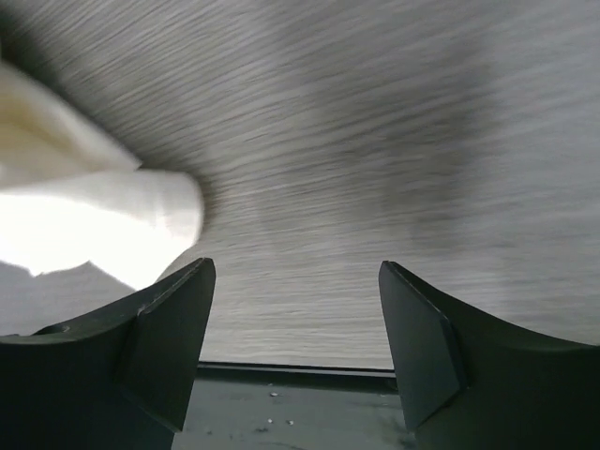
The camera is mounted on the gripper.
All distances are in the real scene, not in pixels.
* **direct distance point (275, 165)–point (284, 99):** 3.0 centimeters
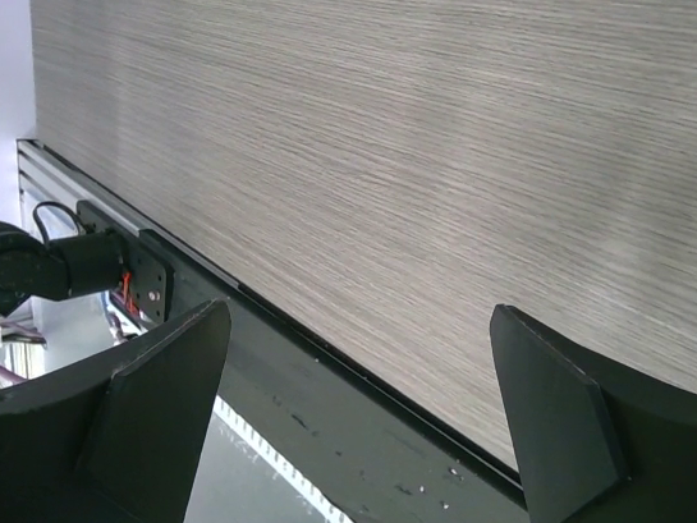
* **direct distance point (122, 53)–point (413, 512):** 47.0 centimeters
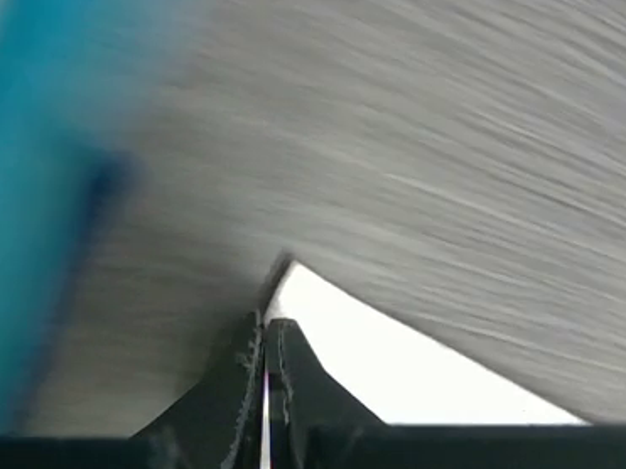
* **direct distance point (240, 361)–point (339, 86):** 7.1 centimeters
